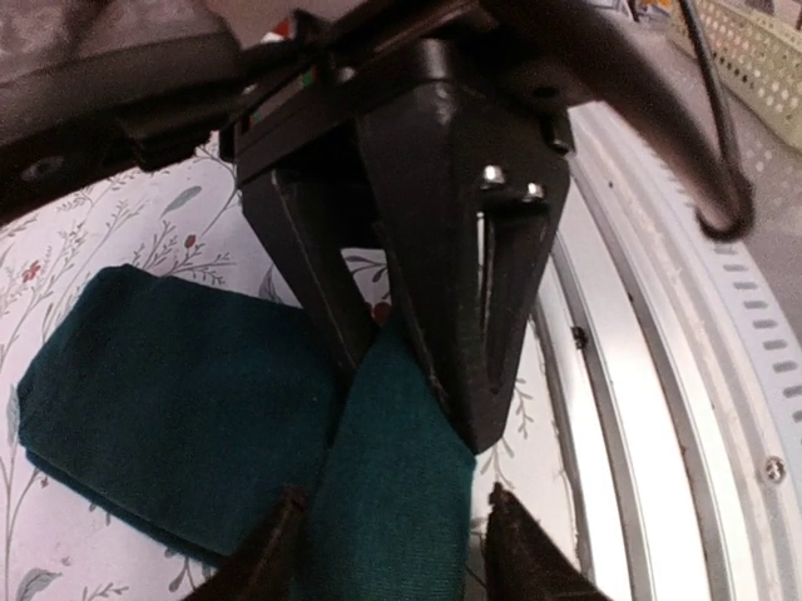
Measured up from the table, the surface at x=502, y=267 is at 4.0 cm.
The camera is 12.1 cm above the table.
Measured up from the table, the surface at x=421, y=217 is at 6.9 cm.
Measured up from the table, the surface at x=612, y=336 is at 0.0 cm.
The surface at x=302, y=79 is 8.3 cm above the table.
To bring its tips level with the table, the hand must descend 1.5 cm.
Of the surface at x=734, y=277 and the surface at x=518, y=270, the surface at x=734, y=277 is lower.
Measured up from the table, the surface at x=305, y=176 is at 6.0 cm.
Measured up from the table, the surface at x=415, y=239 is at 6.5 cm.
